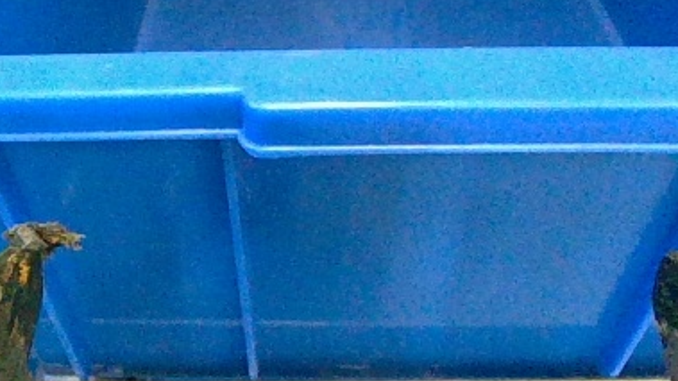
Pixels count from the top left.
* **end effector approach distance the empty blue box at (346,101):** 6.1 centimeters
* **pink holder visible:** N
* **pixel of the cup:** not in frame
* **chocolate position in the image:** can't see any chocolate
